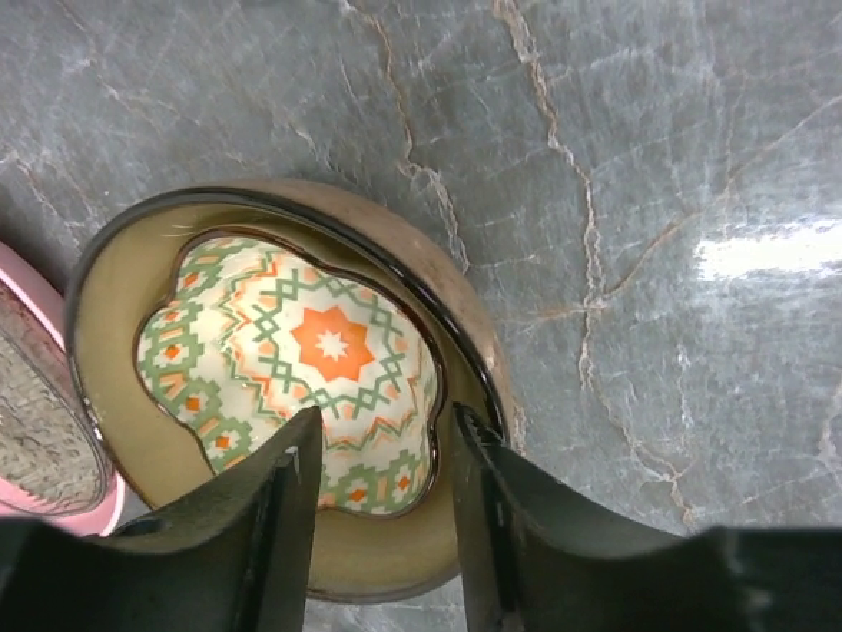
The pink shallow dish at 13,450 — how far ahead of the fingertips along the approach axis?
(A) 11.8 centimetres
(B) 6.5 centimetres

B

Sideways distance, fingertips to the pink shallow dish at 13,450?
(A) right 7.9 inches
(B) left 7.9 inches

B

